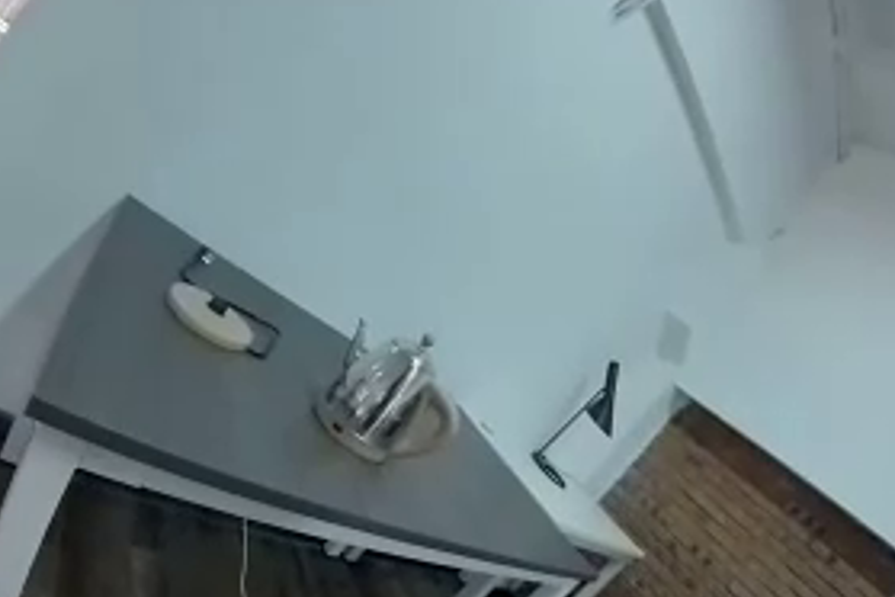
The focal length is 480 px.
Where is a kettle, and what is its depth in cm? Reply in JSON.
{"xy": [386, 409], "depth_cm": 77.6}
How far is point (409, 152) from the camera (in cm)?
116.7
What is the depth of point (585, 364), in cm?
197.8
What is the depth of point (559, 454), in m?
2.007
